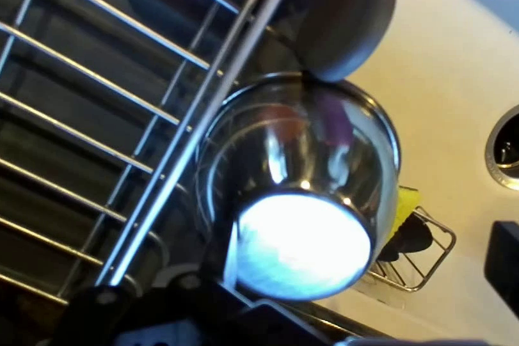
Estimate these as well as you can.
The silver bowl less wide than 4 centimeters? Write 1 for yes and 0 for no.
0
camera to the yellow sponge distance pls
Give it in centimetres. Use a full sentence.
The camera depth at the yellow sponge is 38.3 centimeters.
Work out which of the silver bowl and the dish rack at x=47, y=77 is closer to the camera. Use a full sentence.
Weighing the silver bowl against the dish rack at x=47, y=77 for camera distance, the nearer is the silver bowl.
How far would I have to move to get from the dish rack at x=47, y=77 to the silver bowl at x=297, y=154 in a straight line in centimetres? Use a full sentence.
Taking depth into account, the dish rack at x=47, y=77 and the silver bowl at x=297, y=154 are 15.6 centimeters apart.
